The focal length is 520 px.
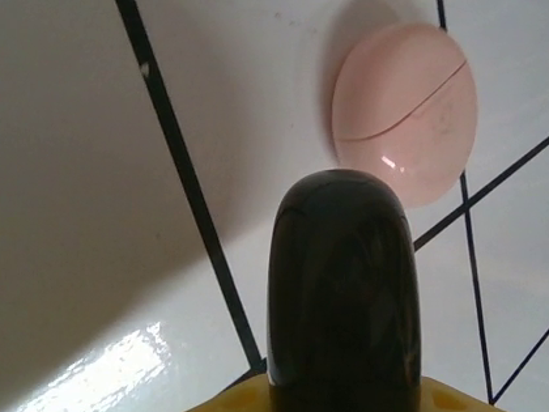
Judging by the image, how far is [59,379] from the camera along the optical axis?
0.340 ft

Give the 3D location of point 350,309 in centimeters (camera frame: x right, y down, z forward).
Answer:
(0.9, 1.2, 6.1)

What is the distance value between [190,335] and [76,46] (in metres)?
0.07

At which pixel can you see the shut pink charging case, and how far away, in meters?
[405, 113], 0.125 meters

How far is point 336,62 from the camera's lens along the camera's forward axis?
0.14 m

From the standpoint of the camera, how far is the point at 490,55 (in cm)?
18.1

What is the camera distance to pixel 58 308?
4.01 inches

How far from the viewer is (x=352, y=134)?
0.417 ft

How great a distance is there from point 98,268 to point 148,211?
0.049 ft

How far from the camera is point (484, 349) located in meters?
0.21

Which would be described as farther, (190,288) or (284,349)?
(190,288)

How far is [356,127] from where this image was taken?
12.6 centimetres

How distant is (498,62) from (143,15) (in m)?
0.14

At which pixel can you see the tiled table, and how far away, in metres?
[30,165], 0.096 metres

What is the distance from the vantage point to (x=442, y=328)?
7.35 inches

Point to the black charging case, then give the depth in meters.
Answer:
(344, 322), 0.061 meters

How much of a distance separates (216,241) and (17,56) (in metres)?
0.05

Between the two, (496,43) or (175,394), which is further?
(496,43)

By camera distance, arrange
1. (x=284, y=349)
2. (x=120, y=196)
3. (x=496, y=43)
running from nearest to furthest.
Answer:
(x=284, y=349)
(x=120, y=196)
(x=496, y=43)

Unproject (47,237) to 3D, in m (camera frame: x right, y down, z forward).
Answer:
(-0.041, 0.006, 0.099)
